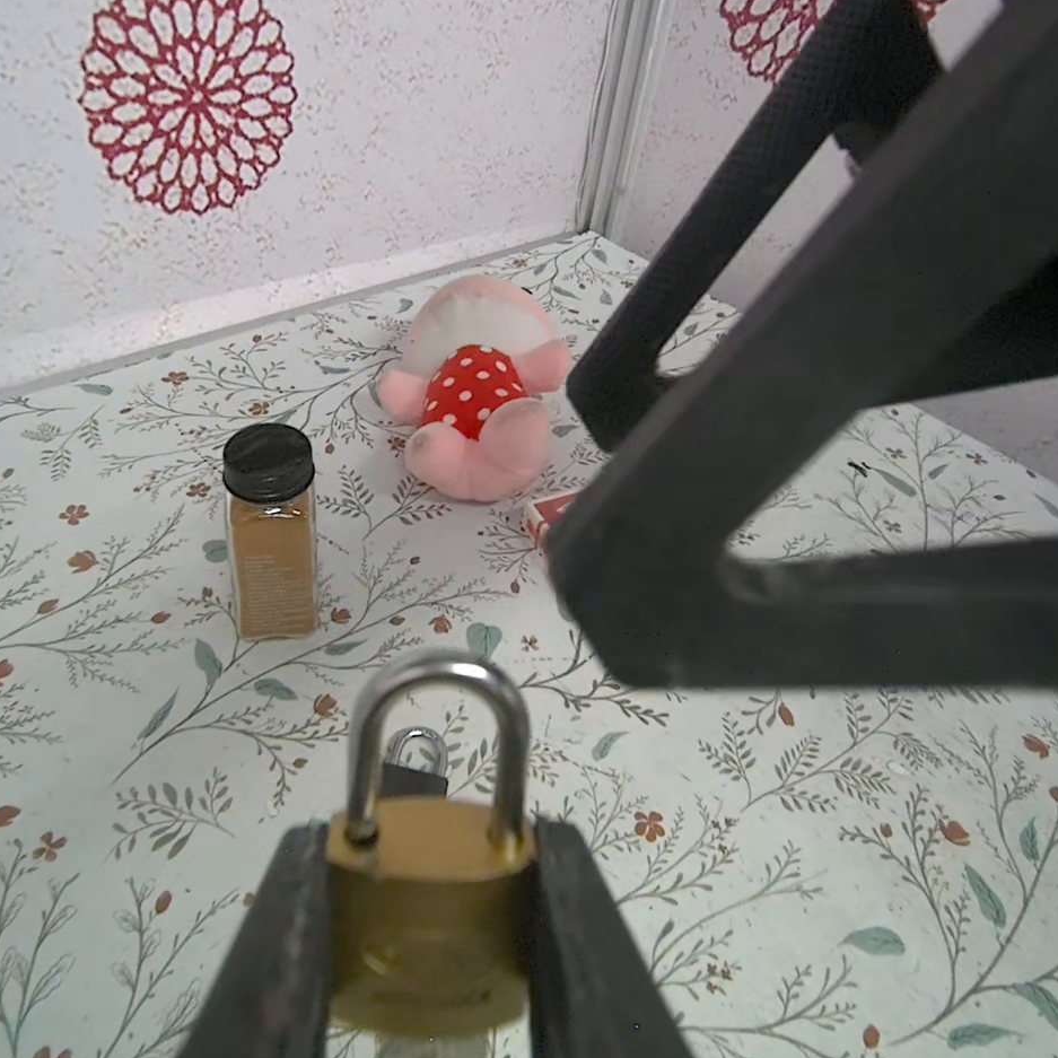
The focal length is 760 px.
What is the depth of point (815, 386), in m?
0.06
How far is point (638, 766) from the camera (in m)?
0.36
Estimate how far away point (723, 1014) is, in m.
0.29
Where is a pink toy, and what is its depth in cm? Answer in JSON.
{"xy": [474, 370], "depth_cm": 50.0}
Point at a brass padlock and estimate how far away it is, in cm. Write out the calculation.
Position in the image: (429, 859)
Edges: (328, 844), (534, 844)
Size in pixels = 534 - 328 = 206 px
Real size ≈ 2.4 cm
Distance = focal length × real size / size in pixels = 760 × 2.4 / 206 = 8.9 cm
